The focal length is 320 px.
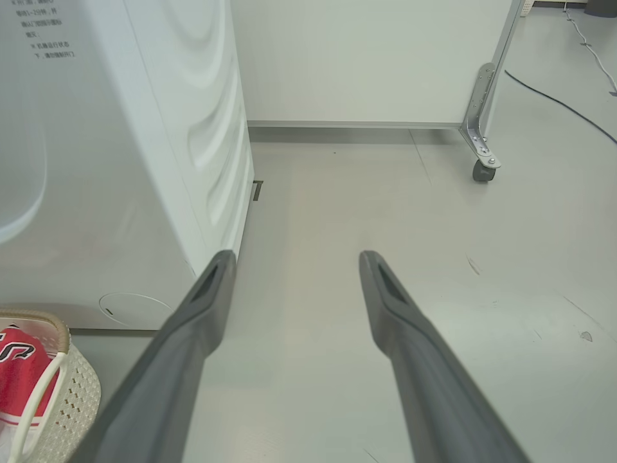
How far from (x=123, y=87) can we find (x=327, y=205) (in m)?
0.566

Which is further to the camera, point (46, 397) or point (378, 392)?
point (378, 392)

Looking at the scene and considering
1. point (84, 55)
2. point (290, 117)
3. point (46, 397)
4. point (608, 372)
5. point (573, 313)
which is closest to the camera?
point (84, 55)

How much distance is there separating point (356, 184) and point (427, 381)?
2.554 feet

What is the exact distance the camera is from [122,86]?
233 millimetres

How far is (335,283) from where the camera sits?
1.973 ft

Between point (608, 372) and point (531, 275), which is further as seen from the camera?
point (531, 275)

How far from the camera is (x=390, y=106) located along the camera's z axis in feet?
2.826

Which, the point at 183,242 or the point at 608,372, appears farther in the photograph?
the point at 608,372

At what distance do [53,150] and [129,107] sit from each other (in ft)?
0.275

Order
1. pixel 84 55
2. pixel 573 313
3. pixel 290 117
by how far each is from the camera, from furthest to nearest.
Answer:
pixel 290 117
pixel 573 313
pixel 84 55

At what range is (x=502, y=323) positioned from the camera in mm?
544

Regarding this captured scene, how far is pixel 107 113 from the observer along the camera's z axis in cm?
23.8

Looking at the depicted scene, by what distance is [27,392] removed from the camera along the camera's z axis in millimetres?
327

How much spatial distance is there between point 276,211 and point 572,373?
0.613 m

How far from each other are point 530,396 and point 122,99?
61.9 cm

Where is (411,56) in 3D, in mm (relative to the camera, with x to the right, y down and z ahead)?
(238, -412, 783)

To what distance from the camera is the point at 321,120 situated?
88.1cm

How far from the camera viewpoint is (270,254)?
2.132ft

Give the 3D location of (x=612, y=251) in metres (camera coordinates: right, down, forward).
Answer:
(0.621, 0.040, 0.666)

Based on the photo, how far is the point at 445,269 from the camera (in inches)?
24.78

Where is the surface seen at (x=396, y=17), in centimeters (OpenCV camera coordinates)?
(18.9, -47.0, 73.0)

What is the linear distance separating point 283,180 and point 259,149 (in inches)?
7.11
